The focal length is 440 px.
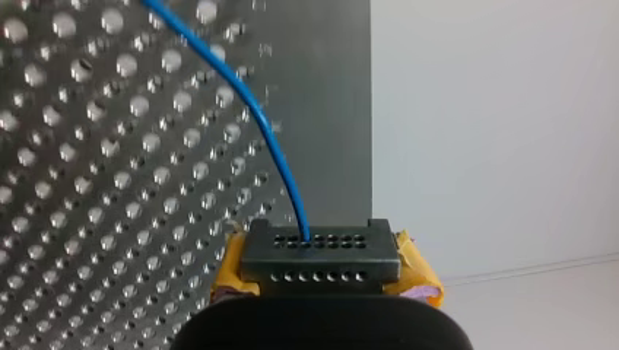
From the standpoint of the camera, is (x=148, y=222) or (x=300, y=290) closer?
(x=300, y=290)

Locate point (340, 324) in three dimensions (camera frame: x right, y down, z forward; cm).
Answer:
(0.5, 2.4, 7.8)

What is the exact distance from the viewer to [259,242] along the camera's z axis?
0.382ft

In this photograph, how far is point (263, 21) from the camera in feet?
0.641

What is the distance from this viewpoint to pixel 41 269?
0.837ft

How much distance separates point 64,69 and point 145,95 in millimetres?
35

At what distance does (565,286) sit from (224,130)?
1.282 meters

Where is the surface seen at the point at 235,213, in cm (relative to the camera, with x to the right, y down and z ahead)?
(-4.3, 1.5, 25.1)

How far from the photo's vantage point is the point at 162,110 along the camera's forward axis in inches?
8.34

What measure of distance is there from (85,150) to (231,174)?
0.072m

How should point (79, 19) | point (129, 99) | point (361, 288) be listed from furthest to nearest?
point (129, 99) → point (79, 19) → point (361, 288)

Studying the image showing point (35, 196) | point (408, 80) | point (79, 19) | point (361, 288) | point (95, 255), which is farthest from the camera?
point (408, 80)

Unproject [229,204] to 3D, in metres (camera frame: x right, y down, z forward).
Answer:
(-0.046, 0.010, 0.246)

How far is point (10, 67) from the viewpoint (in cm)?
19.3

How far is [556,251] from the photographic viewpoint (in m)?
1.180

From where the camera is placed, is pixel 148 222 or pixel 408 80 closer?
pixel 148 222

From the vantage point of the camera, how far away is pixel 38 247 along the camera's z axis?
0.809ft

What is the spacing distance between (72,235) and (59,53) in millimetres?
103

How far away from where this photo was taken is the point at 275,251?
0.113 metres

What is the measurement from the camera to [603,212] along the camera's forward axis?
1.088 metres

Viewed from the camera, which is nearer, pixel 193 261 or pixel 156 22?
pixel 156 22

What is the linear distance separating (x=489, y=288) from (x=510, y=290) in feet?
0.172

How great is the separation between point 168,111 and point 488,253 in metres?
1.100
